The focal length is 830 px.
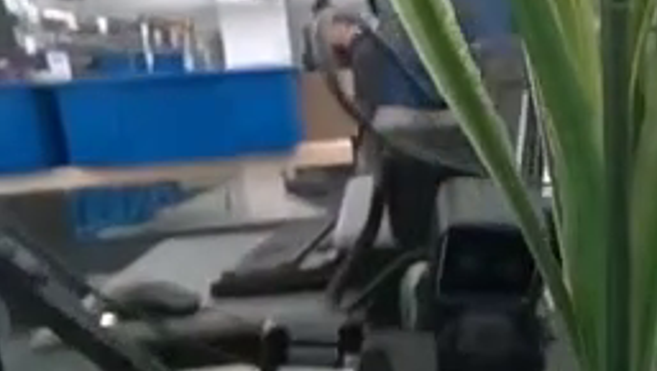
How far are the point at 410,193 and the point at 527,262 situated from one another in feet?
0.25

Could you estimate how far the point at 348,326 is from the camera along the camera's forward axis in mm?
351

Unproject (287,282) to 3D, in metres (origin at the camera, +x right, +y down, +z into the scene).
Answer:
(-0.045, 0.119, 1.034)

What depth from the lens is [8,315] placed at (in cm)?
61.5

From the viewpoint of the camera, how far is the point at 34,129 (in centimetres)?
207.7

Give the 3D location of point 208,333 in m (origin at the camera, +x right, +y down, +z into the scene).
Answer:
(-0.120, 0.157, 0.906)

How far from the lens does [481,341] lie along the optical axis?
0.35m

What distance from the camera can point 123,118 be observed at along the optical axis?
6.955ft

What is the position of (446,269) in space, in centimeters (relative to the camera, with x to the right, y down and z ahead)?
(5.1, 3.6, 35.8)

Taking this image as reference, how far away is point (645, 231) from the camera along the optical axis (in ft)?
0.27

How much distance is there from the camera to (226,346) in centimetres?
90.9

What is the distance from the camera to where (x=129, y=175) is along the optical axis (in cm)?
214.3

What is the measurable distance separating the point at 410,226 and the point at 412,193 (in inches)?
0.66

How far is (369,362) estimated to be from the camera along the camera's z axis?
33.9 centimetres
